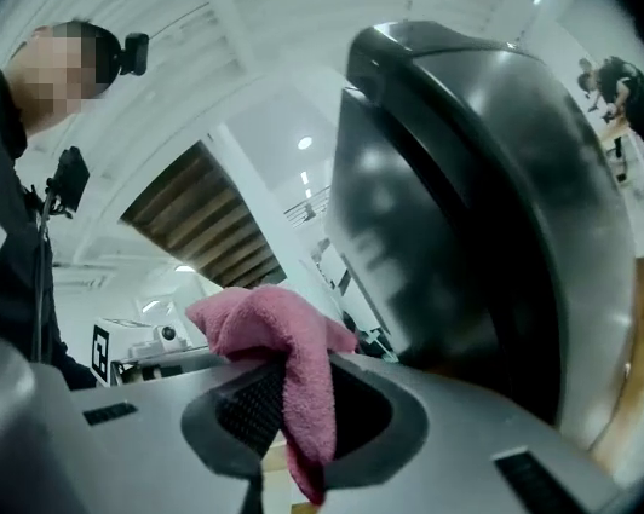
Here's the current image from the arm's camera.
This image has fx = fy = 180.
Q: What depth would a depth sensor at the camera report for point (224, 271)? Tell me briefly.
A: Approximately 100.5 inches.
Q: In terms of distance from the camera, by what margin does point (167, 182) exceed point (165, 128)? Tell me briefly.
A: Looks like 16.3 inches.
Q: Measure how far point (333, 116) and point (224, 271) are from each other. Tell me briefly.
A: About 96.4 inches.
Q: How much farther off is point (334, 104) than point (236, 345)? Tell me briefly.
A: Estimated 37.2 inches.
Q: Depth of point (333, 116) from the viewer? Tell me briefly.
A: Roughly 43.5 inches.
